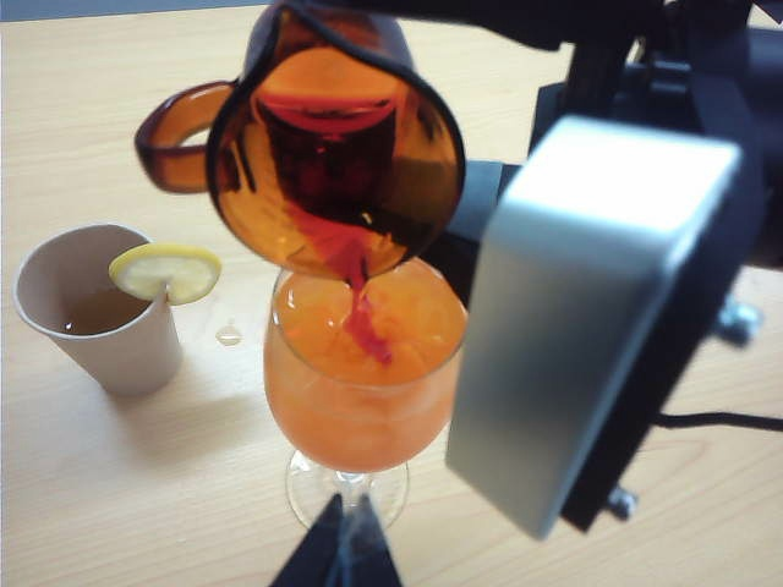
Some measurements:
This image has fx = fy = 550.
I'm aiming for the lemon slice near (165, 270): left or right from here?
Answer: Left
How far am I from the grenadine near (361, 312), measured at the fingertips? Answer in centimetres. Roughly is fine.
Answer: 10 centimetres
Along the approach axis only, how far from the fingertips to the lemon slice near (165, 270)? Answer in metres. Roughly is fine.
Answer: 0.19 metres
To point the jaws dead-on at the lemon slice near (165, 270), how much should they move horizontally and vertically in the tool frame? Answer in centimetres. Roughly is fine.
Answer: Left by 12 centimetres / down by 5 centimetres
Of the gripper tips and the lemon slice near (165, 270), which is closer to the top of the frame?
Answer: The lemon slice near (165, 270)
